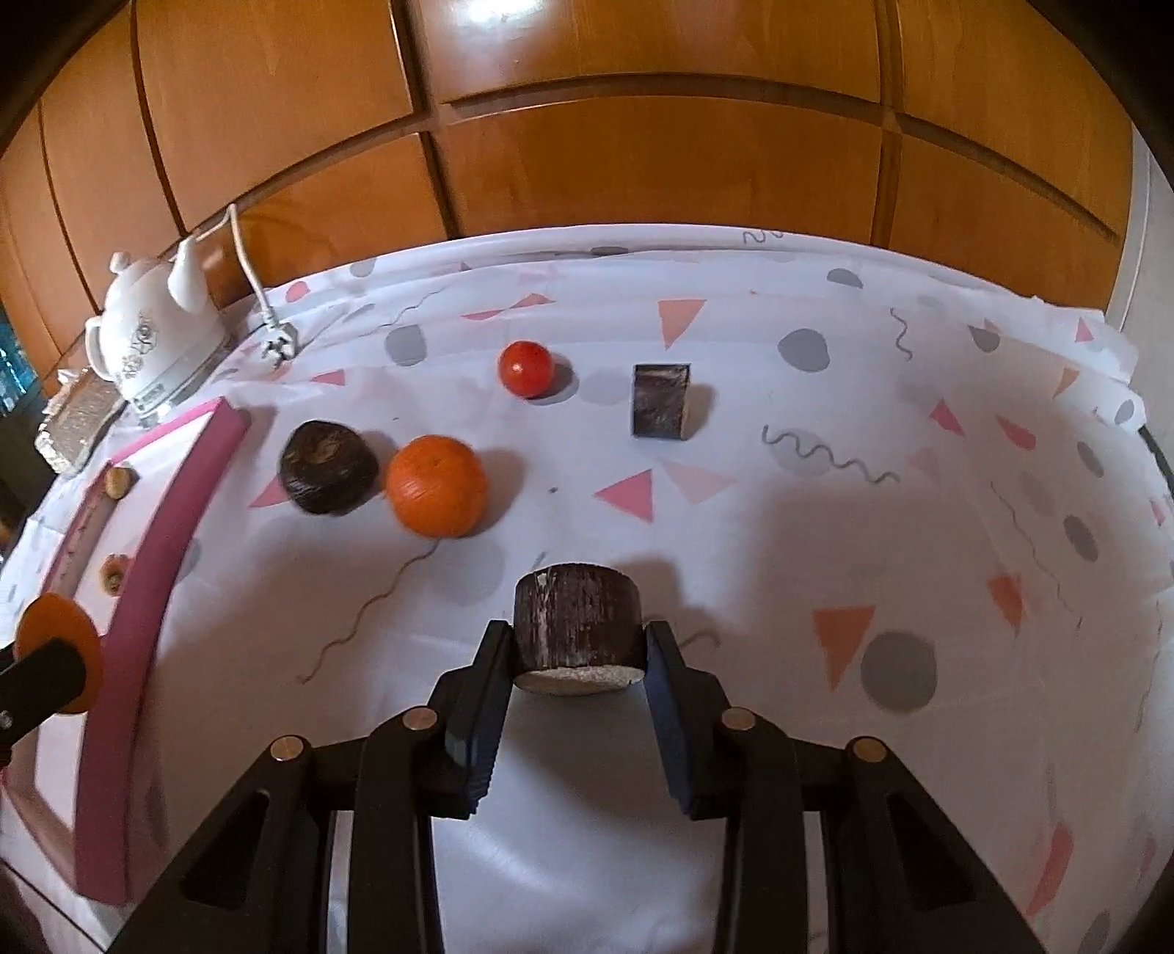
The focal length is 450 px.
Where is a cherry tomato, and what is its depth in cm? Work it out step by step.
Location: (523, 365)
Opposite edges: (498, 366), (553, 373)
Size in pixels = sqrt((553 - 498)^2 + (373 - 366)^2) = 55 px
Physical size: about 2.8 cm
Depth = focal length * physical size / size in pixels = 450 * 2.8 / 55 = 22.9 cm
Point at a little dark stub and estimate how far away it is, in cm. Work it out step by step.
Location: (658, 385)
Opposite edges: (659, 438), (661, 365)
Size in pixels = sqrt((661 - 659)^2 + (438 - 365)^2) = 73 px
Physical size: about 3.1 cm
Depth = focal length * physical size / size in pixels = 450 * 3.1 / 73 = 19.1 cm
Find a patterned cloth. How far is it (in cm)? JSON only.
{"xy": [907, 525], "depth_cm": 14.9}
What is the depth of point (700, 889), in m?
0.085
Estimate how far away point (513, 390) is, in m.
0.220
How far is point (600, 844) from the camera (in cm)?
9.7
